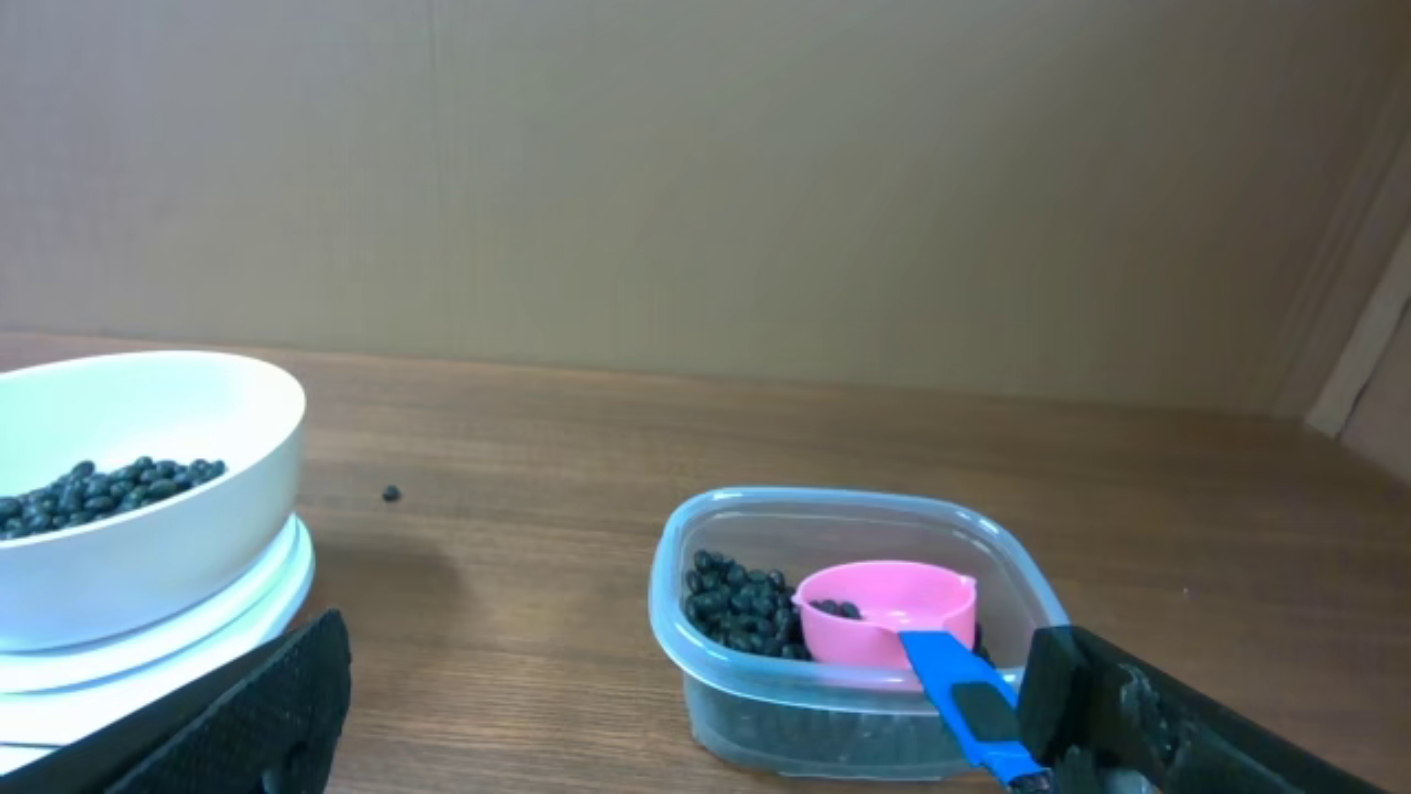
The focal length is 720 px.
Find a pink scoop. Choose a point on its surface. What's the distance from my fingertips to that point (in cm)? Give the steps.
Where the fingertips would meet: pixel (696, 658), depth ~ 9.5 cm
Pink scoop: pixel (913, 596), depth ~ 32.7 cm
Ahead = object depth - fingertip depth = 32.7 - 9.5 = 23.2 cm
Right of the fingertips ~ 9.9 cm
Down from the fingertips ~ 5.7 cm
Total distance = sqrt(ahead**2 + right**2 + down**2) = sqrt(23.2**2 + 9.9**2 + 5.7**2) = 25.9 cm
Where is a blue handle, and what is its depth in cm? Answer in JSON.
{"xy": [949, 664], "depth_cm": 23.5}
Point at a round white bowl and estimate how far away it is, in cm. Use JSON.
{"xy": [184, 406], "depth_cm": 36.9}
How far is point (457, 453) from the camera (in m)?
0.49
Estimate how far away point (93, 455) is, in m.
0.36
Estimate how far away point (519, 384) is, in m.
0.60
